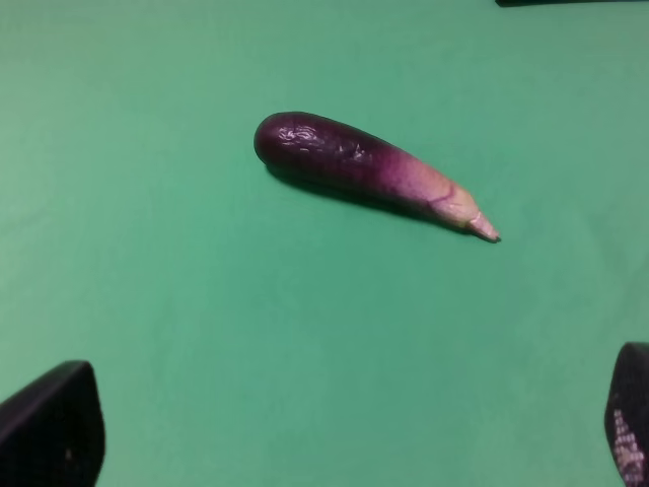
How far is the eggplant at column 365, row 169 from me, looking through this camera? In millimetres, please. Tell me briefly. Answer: Somewhere near 399 mm.
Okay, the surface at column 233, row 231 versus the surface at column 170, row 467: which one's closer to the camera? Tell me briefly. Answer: The nearer one is the surface at column 170, row 467.
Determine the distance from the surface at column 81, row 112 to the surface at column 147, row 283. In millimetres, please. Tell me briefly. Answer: About 172 mm, straight-line.
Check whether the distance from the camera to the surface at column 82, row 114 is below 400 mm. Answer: Nope
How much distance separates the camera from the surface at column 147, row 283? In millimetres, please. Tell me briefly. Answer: It's 409 mm away.
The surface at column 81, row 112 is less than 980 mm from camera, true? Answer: Yep
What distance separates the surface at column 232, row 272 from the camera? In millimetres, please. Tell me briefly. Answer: I'd estimate 411 mm.
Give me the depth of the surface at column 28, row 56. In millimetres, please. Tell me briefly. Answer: It's about 529 mm away.
